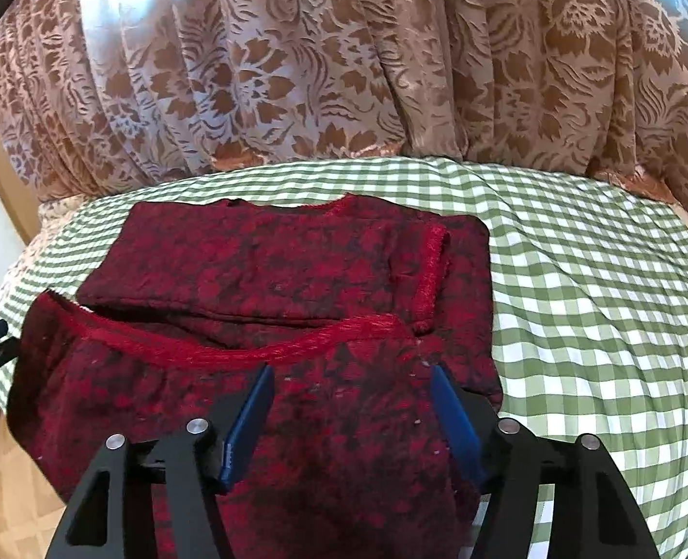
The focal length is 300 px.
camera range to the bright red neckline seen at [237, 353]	164 mm
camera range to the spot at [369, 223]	229 mm
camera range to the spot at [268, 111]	445 mm
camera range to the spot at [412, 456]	98 mm
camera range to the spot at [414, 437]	101 mm
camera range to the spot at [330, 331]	124 mm
